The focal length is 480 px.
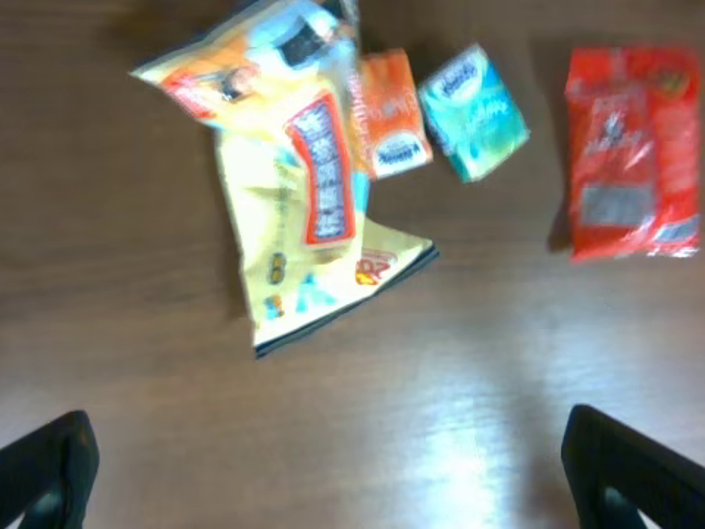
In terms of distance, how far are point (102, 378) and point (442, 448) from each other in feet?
0.894

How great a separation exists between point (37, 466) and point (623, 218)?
0.396 meters

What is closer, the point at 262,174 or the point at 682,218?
the point at 262,174

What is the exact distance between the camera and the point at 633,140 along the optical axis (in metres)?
0.358

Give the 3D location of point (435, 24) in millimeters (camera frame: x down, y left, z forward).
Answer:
(-172, -59, 343)

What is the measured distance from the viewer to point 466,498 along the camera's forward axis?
416 mm

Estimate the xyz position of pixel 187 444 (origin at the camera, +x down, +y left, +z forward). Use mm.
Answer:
(134, 123, 349)

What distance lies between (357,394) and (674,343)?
299 mm

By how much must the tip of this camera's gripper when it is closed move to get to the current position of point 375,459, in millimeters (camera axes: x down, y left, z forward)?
(124, -23, 293)

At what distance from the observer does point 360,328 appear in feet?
1.201

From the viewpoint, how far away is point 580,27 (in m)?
0.370

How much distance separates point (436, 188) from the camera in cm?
36.3

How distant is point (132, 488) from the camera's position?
1.128 ft

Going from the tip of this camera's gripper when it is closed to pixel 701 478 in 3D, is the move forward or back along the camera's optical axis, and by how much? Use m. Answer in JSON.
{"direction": "back", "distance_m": 0.028}

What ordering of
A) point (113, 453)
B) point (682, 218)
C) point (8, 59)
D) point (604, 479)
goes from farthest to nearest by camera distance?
point (682, 218)
point (113, 453)
point (8, 59)
point (604, 479)

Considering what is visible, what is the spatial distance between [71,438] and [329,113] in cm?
22.3

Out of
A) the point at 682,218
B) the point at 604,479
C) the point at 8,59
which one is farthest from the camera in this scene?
the point at 682,218

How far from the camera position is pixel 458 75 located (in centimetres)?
32.3

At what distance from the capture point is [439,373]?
38.9 cm

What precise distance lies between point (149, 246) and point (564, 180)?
32.0cm

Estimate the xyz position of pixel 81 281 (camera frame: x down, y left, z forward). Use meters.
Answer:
(0.011, 0.183, 0.313)

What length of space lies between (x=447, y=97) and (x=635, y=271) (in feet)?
0.770

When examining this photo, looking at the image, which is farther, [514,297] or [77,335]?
[514,297]

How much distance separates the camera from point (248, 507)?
0.369 meters

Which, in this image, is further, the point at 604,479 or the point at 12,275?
the point at 12,275

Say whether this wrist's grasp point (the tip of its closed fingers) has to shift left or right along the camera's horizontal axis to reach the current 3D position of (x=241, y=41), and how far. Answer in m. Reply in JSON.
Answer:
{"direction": "left", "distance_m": 0.056}

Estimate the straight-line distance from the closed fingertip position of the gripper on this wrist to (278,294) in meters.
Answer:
0.210
